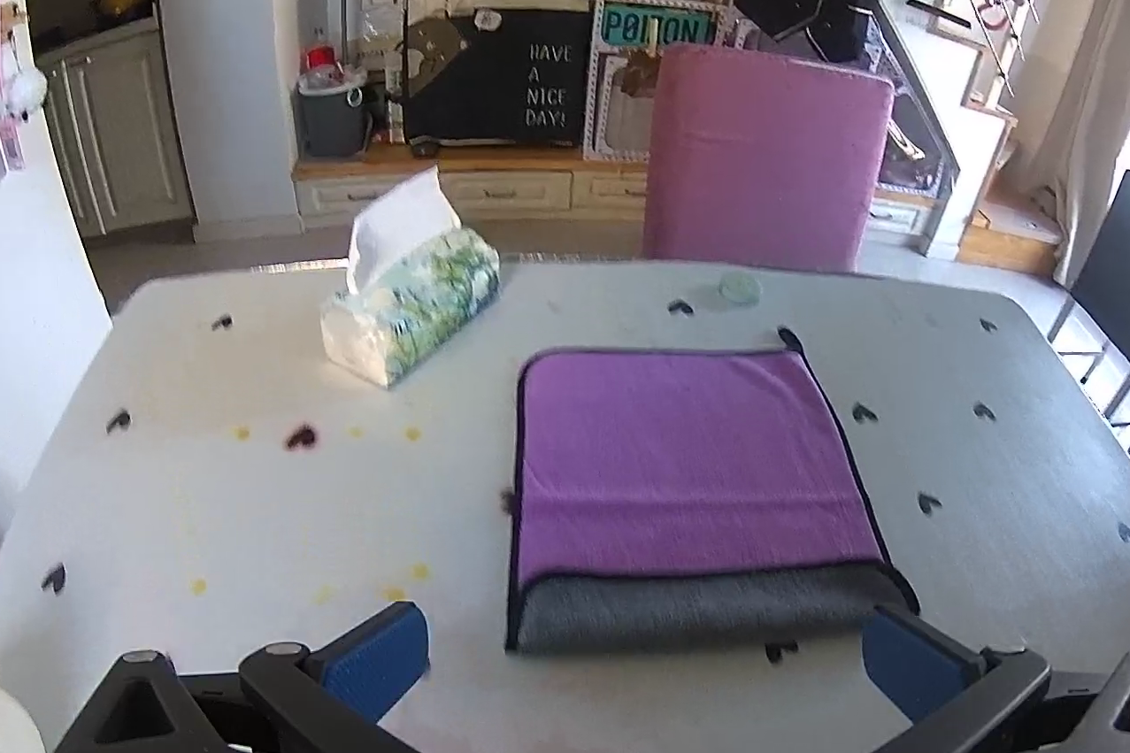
Estimate the distance between the camera and the purple towel. I need it in cm. Just the number.
54

Before the grasp: does the purple towel fit within a 21 cm grip aperture?
nope

Quick one: the tissue pack or the small pale disc, which is farther out from the camera?
small pale disc

Farther one, the pink chair or the white table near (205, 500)?
pink chair

